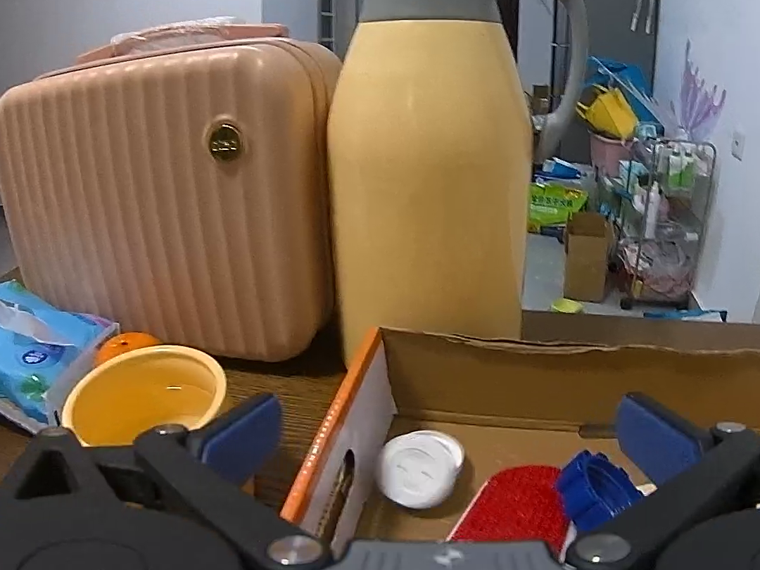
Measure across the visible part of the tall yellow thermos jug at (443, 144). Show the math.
True span ≈ 14.7 cm
Edge pixels: (328, 133), (551, 155)
Apparent span = √((551 - 328)² + (155 - 133)²) = 224 px
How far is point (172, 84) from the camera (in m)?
0.29
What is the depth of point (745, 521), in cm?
5.9
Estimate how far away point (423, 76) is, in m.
0.29
